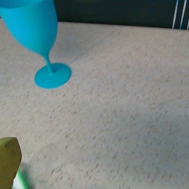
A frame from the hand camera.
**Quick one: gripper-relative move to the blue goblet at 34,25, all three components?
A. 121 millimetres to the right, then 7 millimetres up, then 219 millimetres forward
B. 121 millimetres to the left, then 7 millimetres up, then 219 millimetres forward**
B

